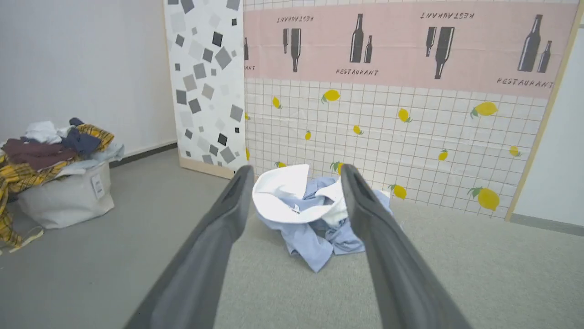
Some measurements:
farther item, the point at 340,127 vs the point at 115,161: point at 115,161
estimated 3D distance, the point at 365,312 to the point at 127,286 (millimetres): 824
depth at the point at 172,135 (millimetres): 1852
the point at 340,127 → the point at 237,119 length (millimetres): 569
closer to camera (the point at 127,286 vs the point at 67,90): point at 127,286
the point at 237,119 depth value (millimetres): 1236
